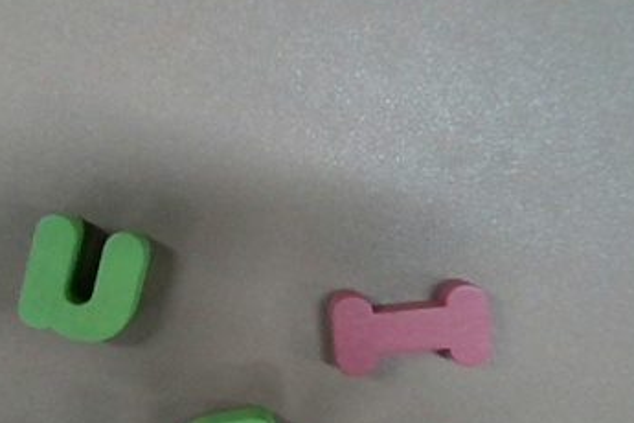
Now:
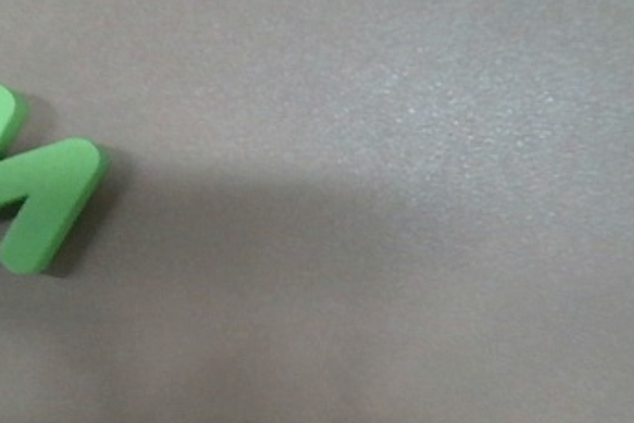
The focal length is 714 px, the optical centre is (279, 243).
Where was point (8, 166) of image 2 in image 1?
out of view
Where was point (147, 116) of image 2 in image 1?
out of view
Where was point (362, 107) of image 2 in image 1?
out of view
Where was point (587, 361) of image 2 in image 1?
[421, 155]
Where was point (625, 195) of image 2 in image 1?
out of view
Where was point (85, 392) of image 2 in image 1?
out of view
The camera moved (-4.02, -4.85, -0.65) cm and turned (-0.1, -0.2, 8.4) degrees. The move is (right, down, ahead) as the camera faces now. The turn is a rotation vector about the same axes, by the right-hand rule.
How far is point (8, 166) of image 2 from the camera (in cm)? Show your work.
Same point in image 1: out of view, so can't triangulate
Estimated depth ≈ 14.5 cm
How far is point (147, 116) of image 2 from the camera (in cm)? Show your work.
Same point in image 1: out of view, so can't triangulate
Estimated depth ≈ 15.0 cm
